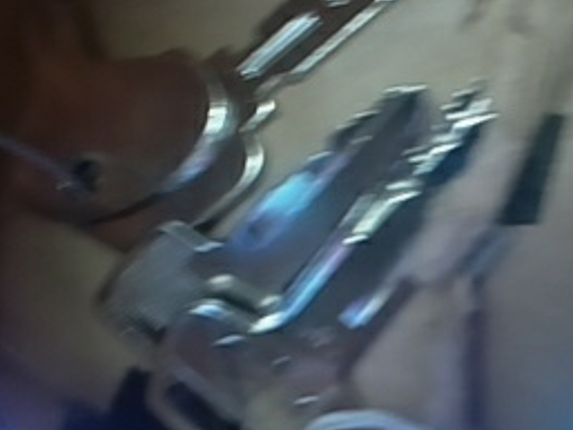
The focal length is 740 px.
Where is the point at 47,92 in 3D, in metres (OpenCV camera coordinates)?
(-0.038, -0.020, 0.116)

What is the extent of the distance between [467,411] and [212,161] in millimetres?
50

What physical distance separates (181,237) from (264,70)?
0.091 feet

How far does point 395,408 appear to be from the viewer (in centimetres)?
10.3

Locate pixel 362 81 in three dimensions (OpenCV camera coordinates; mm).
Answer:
(10, -18, 100)

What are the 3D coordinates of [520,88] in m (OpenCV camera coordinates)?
(0.030, -0.016, 0.093)

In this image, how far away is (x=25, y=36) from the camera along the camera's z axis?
11.6 centimetres

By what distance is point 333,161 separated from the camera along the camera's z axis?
0.336 ft

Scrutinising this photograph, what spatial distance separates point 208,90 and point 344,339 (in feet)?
0.13

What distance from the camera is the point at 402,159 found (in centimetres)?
9.9

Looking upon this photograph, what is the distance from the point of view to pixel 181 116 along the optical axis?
4.28 inches

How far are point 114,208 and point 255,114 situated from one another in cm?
2.7

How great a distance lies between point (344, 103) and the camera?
10.1 cm

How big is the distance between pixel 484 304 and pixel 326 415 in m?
0.03

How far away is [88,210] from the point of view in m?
0.12

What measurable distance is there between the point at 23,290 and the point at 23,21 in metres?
0.04

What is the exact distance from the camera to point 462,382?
100 mm

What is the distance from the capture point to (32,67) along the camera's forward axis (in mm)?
116
